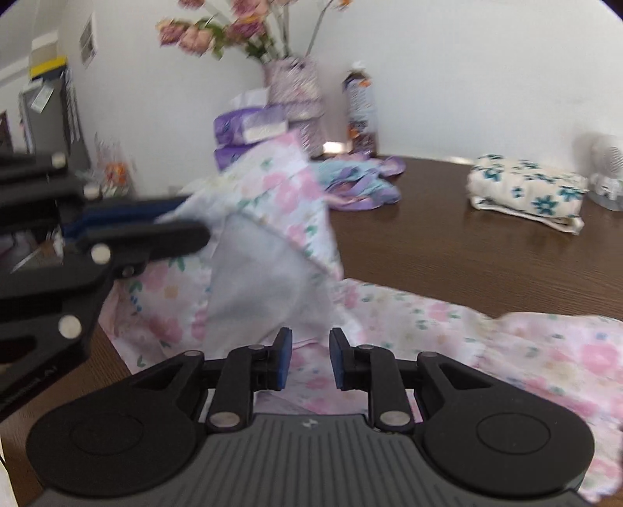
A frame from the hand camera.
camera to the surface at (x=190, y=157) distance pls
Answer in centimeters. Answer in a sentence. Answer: Seen from the camera, the surface at (x=190, y=157) lies at a depth of 105.7 centimeters.
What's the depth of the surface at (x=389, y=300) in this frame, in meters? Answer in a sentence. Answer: The distance from the camera to the surface at (x=389, y=300) is 0.191 meters.
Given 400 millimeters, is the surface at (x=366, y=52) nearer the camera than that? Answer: no
